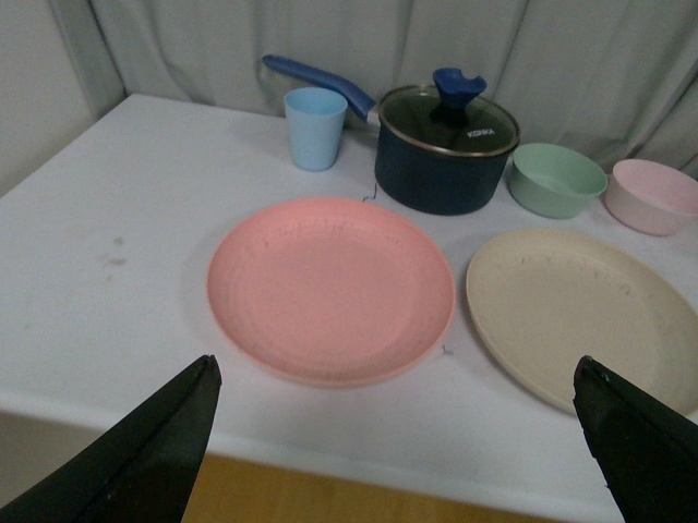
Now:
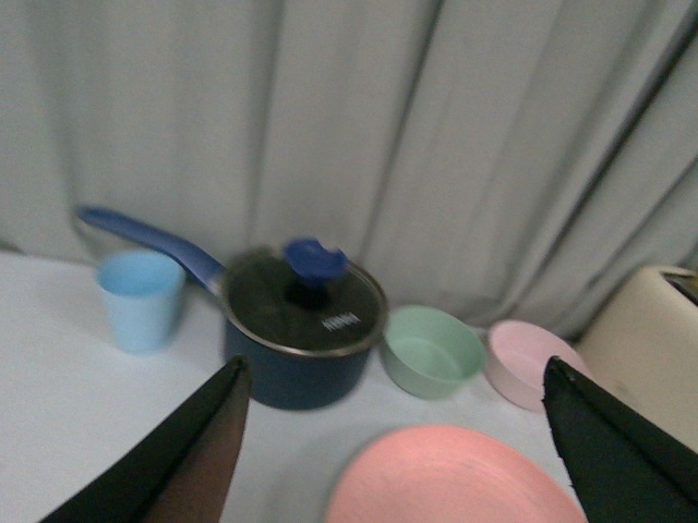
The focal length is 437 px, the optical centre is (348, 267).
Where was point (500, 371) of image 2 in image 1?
[621, 196]
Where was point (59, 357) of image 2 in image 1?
[259, 171]
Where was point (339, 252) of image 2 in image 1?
[479, 77]
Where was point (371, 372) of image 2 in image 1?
[498, 195]
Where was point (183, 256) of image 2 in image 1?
[347, 91]
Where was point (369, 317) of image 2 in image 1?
[503, 133]
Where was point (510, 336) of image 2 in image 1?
[634, 171]
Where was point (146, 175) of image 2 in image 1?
[317, 23]
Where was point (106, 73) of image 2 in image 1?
out of view
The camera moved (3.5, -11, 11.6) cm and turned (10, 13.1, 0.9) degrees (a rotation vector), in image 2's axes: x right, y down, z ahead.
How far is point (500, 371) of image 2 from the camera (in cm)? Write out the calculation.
In image 1: (621, 196)
Lens distortion: small
Corrected for the turn = (621, 196) rotated by (-10, -13.1, -0.9) degrees = (495, 273)
Disparity in y = 273 - 371 = -98 px
Pixels from centre = 273 - 267 = 6 px
Depth = (focal length * move down - pixels from centre * move ahead) / disparity = (437 * (-11) - 6 * 11.6) / (-98) = (-4807 - 69.6) / (-98) = -4876.6 / (-98) = 49.8 cm
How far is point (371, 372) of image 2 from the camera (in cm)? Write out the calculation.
In image 1: (498, 195)
Lens distortion: small
Corrected for the turn = (498, 195) rotated by (-10, -13.1, -0.9) degrees = (391, 272)
Disparity in y = 272 - 372 = -100 px
Pixels from centre = 272 - 267 = 5 px
Depth = (focal length * move down - pixels from centre * move ahead) / disparity = (437 * (-11) - 5 * 11.6) / (-100) = (-4807 - 58) / (-100) = -4865 / (-100) = 48.6 cm
